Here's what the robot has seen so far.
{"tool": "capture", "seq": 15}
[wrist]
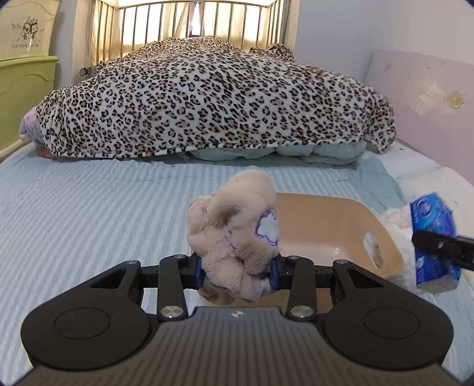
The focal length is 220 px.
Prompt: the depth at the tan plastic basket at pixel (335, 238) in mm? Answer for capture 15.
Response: 414

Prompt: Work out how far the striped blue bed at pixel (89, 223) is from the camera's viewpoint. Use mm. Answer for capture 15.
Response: 404

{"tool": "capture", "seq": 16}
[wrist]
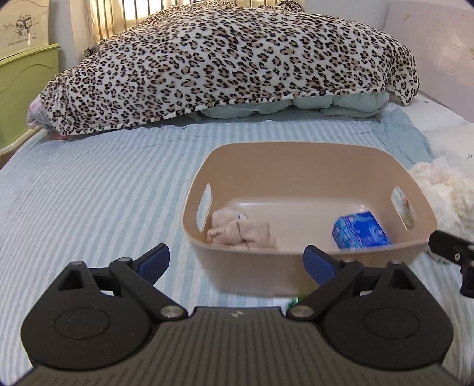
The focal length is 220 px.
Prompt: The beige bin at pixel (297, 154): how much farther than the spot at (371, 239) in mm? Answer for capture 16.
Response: 73

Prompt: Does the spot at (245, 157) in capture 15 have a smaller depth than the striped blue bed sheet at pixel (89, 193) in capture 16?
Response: no

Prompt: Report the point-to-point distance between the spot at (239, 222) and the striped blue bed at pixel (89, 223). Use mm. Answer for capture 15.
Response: 442

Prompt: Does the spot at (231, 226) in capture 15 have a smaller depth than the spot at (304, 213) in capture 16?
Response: yes

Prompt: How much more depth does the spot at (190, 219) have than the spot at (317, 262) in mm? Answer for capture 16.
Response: 119

